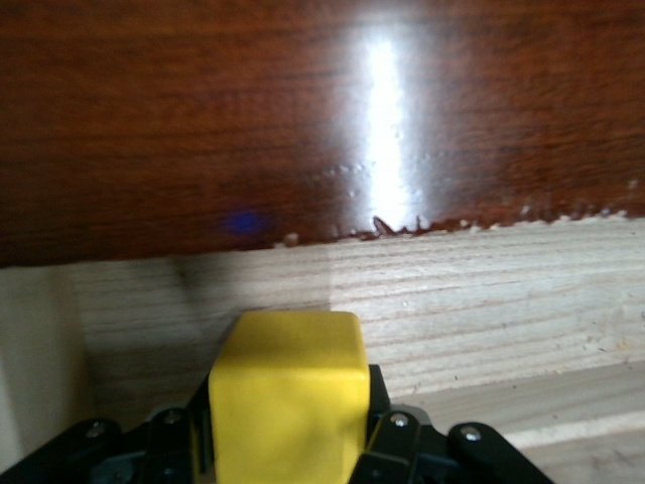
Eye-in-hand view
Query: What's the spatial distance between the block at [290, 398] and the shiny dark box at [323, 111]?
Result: 83 mm
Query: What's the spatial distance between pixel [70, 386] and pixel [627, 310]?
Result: 285 mm
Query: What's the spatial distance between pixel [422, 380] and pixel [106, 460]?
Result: 151 mm
